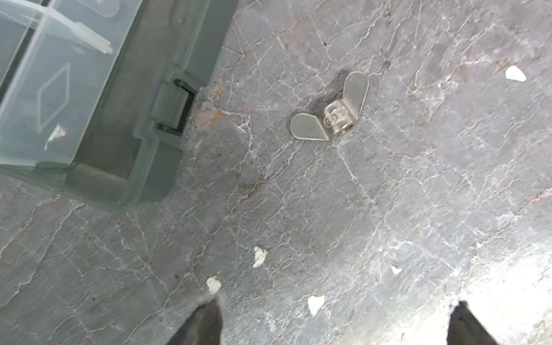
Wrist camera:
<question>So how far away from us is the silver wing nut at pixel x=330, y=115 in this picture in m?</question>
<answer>0.207 m</answer>
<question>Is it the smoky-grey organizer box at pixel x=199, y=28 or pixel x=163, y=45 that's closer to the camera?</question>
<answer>the smoky-grey organizer box at pixel x=199, y=28</answer>
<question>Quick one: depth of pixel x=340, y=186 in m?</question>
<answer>0.213 m</answer>
